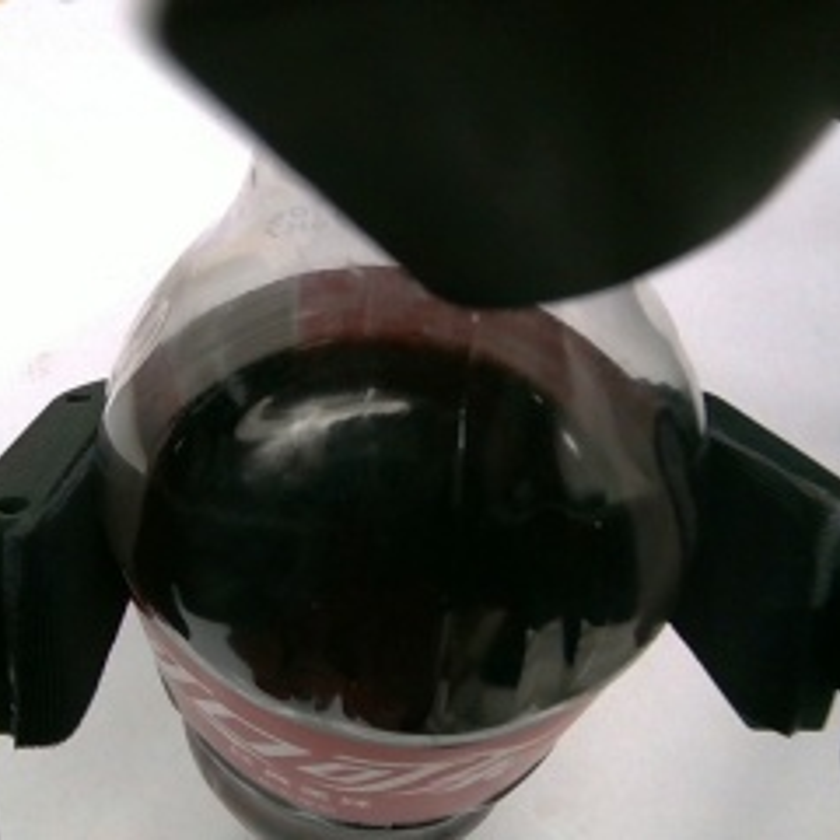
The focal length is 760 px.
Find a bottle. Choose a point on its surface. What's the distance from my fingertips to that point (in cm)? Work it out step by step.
Where the fingertips would meet: at (393, 434), depth ≈ 11.2 cm
Bottle: at (393, 460), depth ≈ 6.9 cm
Ahead = object depth - fingertip depth = 6.9 - 11.2 = -4.3 cm
Right of the fingertips ≈ -0.4 cm
Down from the fingertips ≈ 0.2 cm
Straight-line distance = √(ahead² + right² + down²) = √((-4.3)² + (-0.4)² + 0.2²) = 4.3 cm
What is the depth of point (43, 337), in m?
0.27
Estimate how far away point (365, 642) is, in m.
0.07
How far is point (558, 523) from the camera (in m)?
0.07
